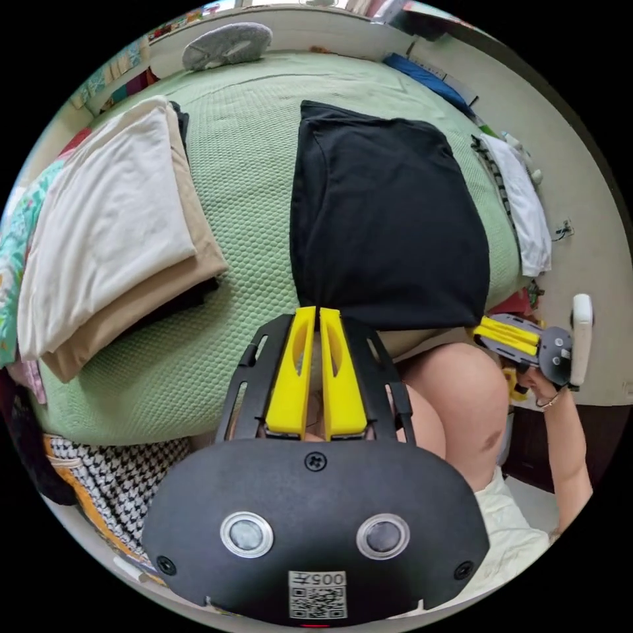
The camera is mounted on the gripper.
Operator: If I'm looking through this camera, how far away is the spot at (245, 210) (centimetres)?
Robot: Approximately 21 centimetres.
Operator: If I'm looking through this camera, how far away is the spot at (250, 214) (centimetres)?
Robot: Approximately 21 centimetres.
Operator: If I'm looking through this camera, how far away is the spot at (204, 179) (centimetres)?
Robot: Approximately 19 centimetres.
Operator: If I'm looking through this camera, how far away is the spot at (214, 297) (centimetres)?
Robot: Approximately 21 centimetres.
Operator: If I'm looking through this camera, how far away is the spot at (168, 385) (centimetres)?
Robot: Approximately 18 centimetres.
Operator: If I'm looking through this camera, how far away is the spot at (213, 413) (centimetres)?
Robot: Approximately 21 centimetres.
